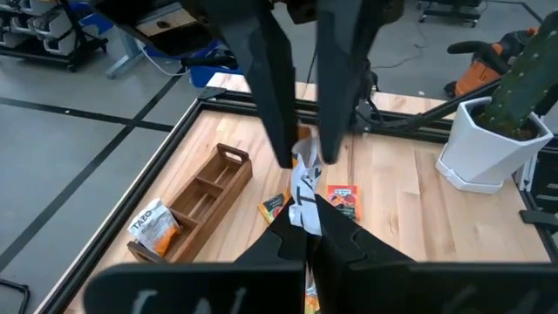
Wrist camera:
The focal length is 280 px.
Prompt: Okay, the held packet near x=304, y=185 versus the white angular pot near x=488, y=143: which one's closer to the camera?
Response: The held packet, it seems.

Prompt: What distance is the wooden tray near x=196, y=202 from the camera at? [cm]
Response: Maybe 52.7 cm.

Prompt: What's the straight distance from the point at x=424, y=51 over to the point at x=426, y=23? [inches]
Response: I get 31.1 in.

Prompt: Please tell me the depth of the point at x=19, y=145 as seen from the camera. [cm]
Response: Roughly 189.8 cm.

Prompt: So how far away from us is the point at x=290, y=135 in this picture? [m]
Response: Roughly 0.109 m.

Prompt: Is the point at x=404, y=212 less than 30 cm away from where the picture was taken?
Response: no

